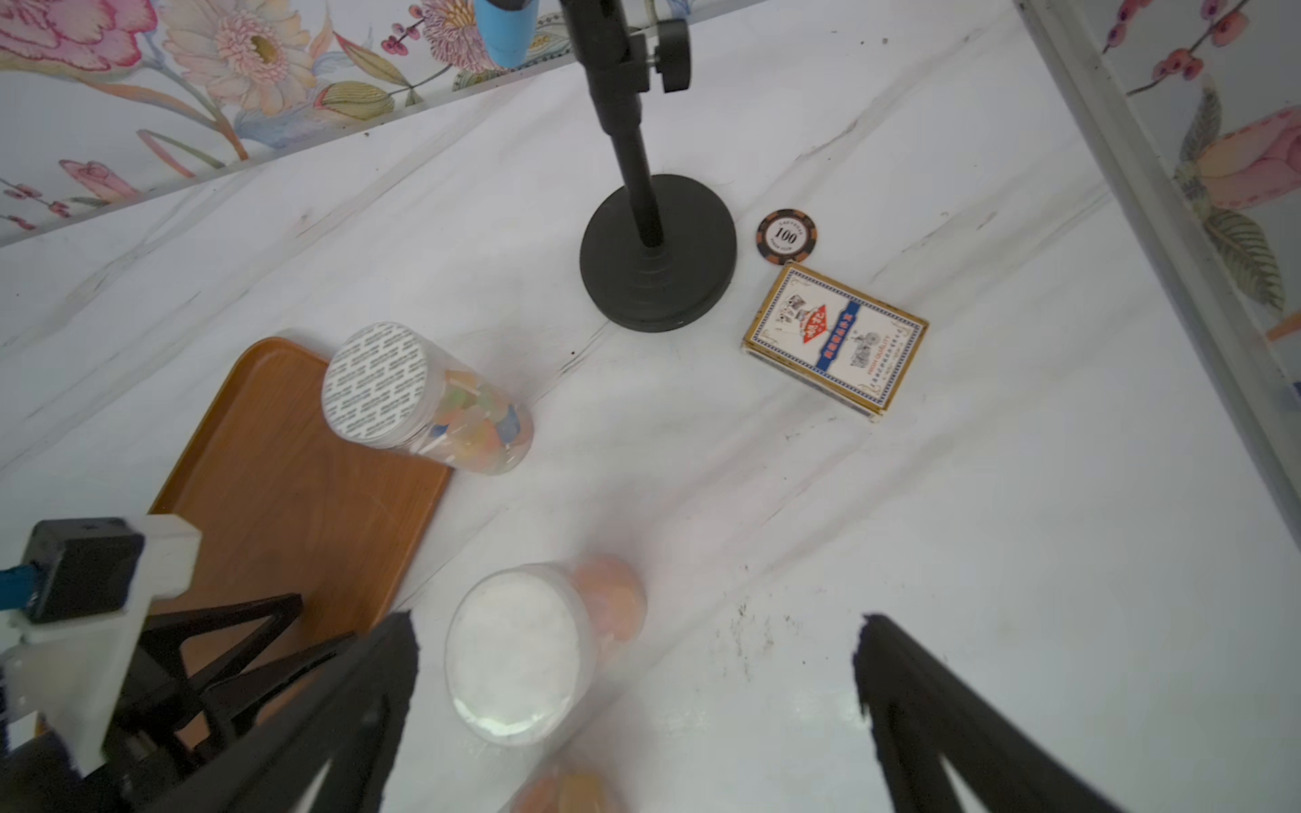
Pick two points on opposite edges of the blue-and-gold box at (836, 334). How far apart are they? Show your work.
Actual size ~ 6.0 cm
Opposite edges: (810, 383), (859, 292)
Size in pixels = sqrt((859 - 810)**2 + (383 - 292)**2) = 103 px
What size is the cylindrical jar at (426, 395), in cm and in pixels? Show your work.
Actual size ~ 11.9 cm
Opposite edges: (326, 371), (532, 421)
Size in pixels = sqrt((532 - 326)**2 + (421 - 371)**2) = 212 px
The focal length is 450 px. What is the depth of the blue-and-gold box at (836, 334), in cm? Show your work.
Depth = focal length * actual size / size in pixels = 450 * 6.0 / 103 = 26.2 cm
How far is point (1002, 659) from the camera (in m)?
0.228
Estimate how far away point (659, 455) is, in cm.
28.9
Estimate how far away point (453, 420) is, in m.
0.223
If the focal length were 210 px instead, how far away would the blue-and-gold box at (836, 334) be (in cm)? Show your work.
Depth = focal length * actual size / size in pixels = 210 * 6.0 / 103 = 12.2 cm
